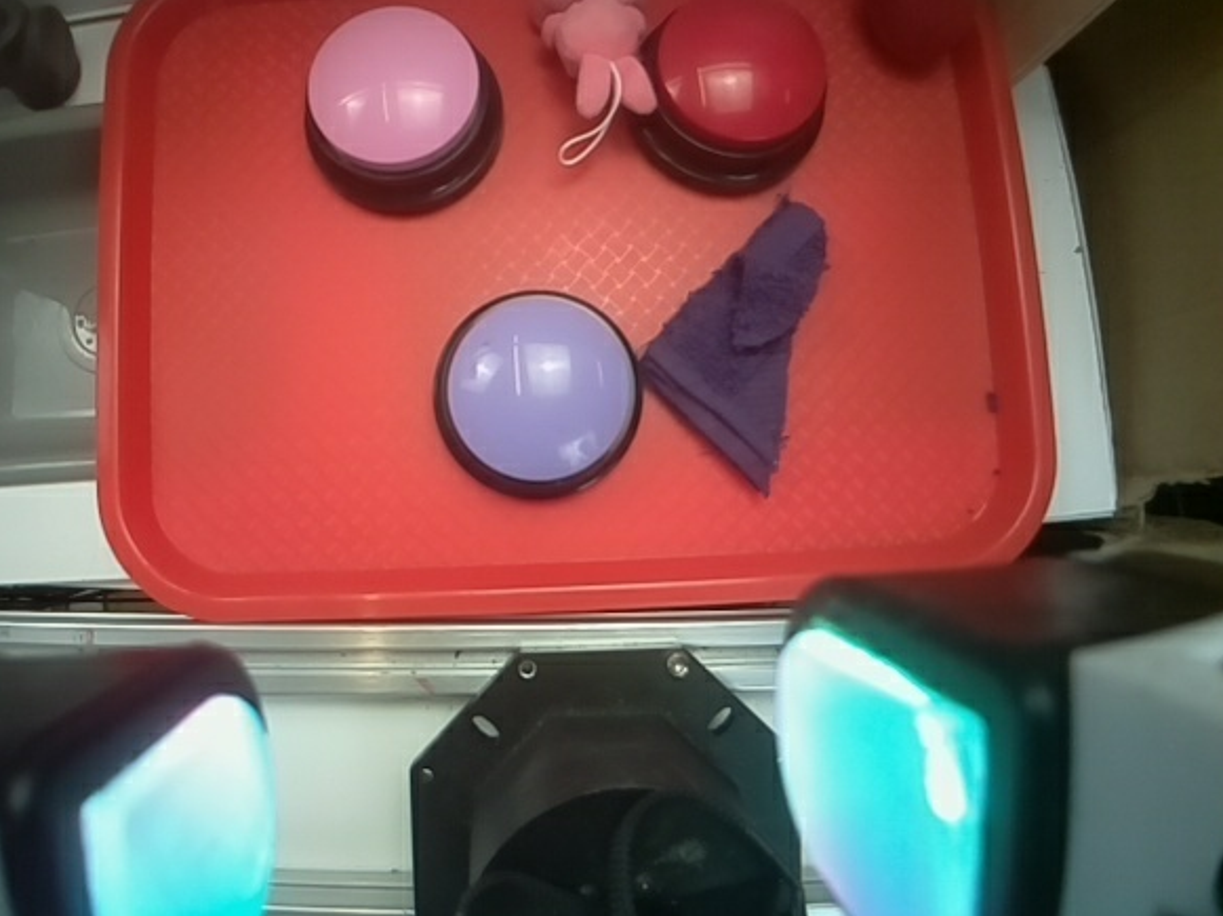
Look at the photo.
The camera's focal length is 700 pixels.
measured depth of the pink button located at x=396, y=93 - 275 millimeters
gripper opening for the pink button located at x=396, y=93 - 72 millimeters
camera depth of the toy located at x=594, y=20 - 276 millimeters
